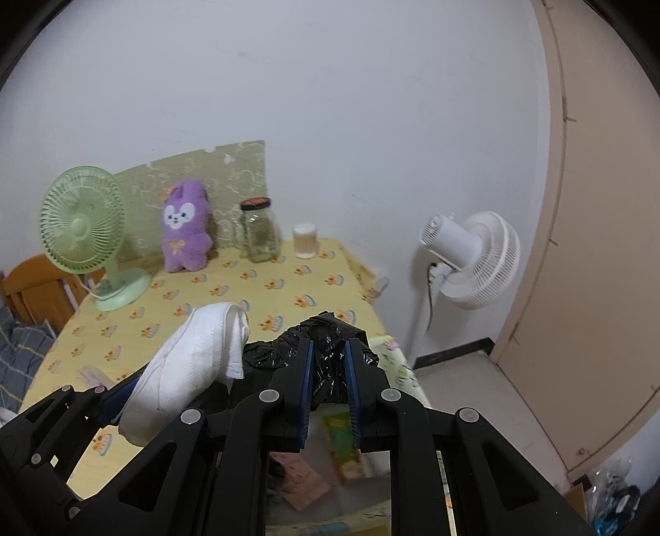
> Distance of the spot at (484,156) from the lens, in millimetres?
Estimated at 648 mm.
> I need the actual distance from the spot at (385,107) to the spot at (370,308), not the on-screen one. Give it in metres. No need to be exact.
The distance is about 0.52 m.
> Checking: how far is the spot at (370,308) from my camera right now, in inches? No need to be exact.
17 in from the camera.
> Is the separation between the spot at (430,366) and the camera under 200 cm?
yes
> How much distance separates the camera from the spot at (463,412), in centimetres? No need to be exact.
Depth: 7 cm.
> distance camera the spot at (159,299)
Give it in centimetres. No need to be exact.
46 cm from the camera.
